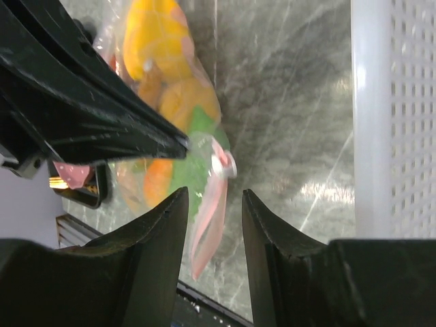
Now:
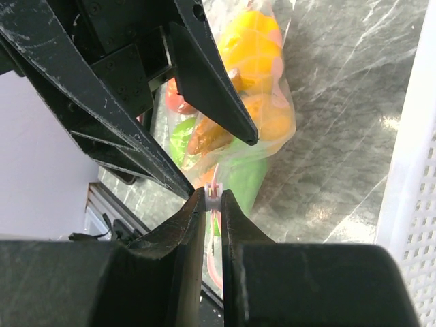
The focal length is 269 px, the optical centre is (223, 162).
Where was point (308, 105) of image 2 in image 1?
[257, 76]
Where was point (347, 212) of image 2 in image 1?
[323, 179]
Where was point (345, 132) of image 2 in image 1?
[301, 95]
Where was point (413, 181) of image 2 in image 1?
[382, 124]
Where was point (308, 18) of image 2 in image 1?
out of view
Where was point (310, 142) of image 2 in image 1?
[268, 116]
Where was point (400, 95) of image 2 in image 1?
[347, 41]
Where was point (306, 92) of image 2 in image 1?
[251, 64]
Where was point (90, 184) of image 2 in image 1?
[57, 218]
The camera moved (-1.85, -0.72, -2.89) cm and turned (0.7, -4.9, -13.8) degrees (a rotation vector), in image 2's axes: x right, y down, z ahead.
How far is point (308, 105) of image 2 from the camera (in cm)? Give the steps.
Match in image 1: (257, 76)
Lens distortion: small
Corrected for the turn = (257, 76) rotated by (-0.7, 4.9, 13.8) degrees = (300, 92)
Shift in y = 92 - 105 = -13 px
Pixels from centre = 92 - 162 = -70 px
Depth = (focal length · move down - pixels from centre · move ahead) / shift = (269 · (-0.72) - (-70) · (-2.89)) / (-13) = (-193.68 - 202.3) / (-13) = -395.98 / (-13) = 30.5 cm
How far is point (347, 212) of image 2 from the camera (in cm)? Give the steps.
Match in image 1: (323, 179)
Lens distortion: small
Corrected for the turn = (323, 179) rotated by (-0.7, 4.9, 13.8) degrees = (342, 210)
Shift in x = 342 - 347 = -5 px, too small to triangulate
Depth by eye ≈ 27.1 cm
